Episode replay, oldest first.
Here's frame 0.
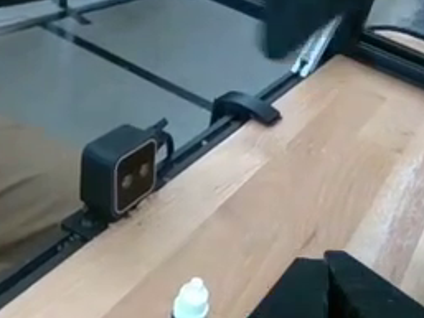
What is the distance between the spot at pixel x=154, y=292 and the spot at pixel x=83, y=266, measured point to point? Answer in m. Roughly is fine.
0.05

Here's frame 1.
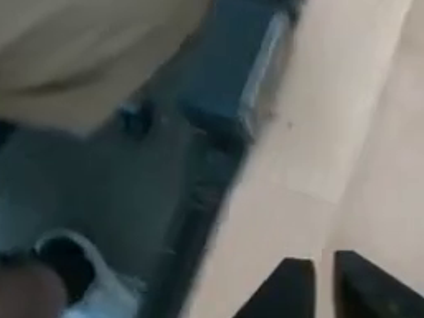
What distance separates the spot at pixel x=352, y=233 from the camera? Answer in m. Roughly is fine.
0.22

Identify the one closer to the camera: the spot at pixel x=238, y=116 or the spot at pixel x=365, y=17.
spot at pixel x=238, y=116

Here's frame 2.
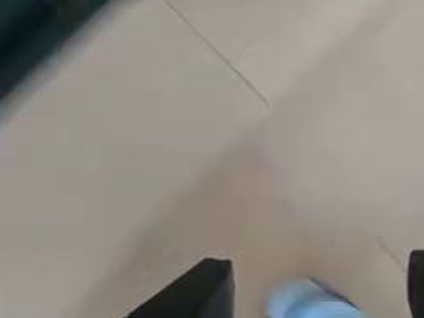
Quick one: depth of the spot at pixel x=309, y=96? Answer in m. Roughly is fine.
0.14

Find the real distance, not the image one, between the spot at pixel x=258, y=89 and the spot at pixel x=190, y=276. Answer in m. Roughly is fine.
0.06

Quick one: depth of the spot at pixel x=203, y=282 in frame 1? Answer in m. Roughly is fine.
0.22

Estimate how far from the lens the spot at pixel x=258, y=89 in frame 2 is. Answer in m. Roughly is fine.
0.14

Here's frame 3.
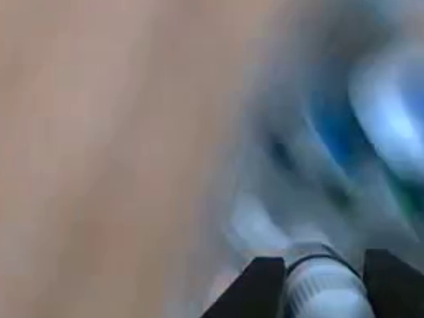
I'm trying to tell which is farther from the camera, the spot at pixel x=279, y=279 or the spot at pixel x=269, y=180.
spot at pixel x=269, y=180

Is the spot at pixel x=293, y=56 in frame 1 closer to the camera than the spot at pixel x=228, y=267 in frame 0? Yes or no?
Yes

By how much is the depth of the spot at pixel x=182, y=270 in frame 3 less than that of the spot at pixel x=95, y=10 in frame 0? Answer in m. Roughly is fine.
2.42

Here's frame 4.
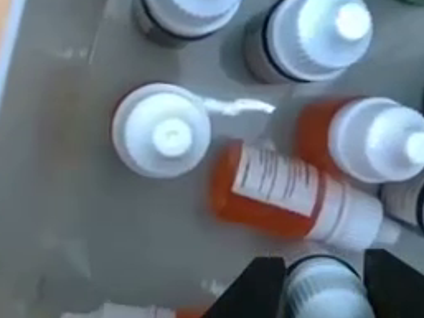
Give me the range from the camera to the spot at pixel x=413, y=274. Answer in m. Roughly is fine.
0.09

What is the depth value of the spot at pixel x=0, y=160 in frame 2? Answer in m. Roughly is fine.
0.13

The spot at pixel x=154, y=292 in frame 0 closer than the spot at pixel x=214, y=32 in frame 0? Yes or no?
Yes

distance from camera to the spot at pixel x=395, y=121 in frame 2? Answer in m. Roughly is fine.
0.14

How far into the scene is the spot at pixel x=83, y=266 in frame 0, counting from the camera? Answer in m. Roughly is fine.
0.33

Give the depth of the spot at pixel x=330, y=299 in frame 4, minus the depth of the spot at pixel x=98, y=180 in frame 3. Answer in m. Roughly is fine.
-0.14

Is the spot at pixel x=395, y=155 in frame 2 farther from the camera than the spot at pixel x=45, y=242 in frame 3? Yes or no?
No

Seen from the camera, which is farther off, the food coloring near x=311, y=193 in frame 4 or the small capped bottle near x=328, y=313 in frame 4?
food coloring

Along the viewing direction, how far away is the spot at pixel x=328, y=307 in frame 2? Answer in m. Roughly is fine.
0.11

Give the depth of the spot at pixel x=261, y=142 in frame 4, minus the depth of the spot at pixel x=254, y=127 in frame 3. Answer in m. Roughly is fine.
-0.11

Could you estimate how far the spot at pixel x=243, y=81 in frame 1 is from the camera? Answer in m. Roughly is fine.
0.18

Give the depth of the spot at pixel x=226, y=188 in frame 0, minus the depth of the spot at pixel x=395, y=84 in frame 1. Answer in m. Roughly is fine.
0.19

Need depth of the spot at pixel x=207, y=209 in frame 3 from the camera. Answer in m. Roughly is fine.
0.23

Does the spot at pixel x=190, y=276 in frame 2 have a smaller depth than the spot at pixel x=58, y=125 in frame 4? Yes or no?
Yes

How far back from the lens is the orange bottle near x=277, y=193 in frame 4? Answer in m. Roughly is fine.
0.12

